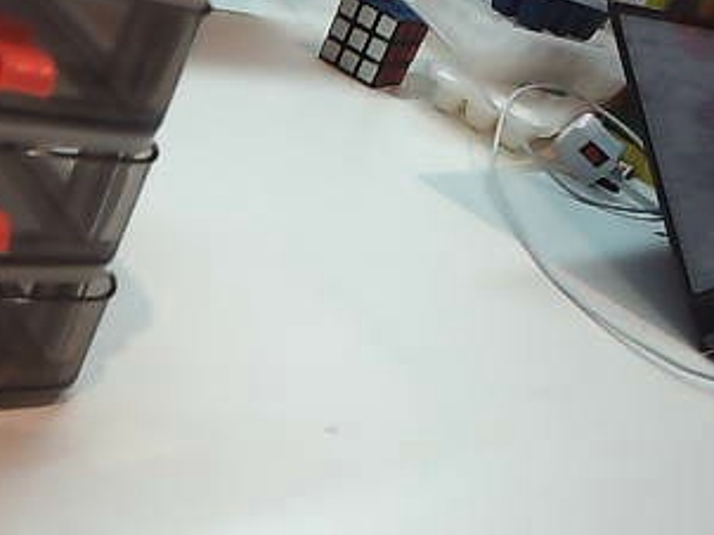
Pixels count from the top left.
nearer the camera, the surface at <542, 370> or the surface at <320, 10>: the surface at <542, 370>
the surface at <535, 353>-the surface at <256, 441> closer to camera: the surface at <256, 441>
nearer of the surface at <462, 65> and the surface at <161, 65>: the surface at <161, 65>
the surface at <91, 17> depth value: 30.5 cm
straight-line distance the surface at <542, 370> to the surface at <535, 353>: 1.6 cm
